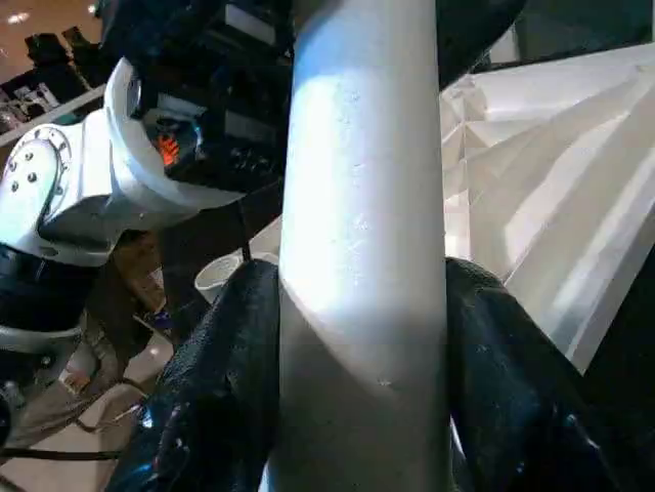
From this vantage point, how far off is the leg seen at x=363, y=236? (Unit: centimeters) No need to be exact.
9 centimeters
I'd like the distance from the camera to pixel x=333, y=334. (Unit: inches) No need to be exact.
3 inches
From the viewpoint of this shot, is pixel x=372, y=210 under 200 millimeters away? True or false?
true
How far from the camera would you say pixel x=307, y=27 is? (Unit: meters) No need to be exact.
0.11 meters
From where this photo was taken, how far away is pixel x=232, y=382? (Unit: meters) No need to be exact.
0.06 meters
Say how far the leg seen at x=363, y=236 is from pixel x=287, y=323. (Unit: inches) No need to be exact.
1 inch
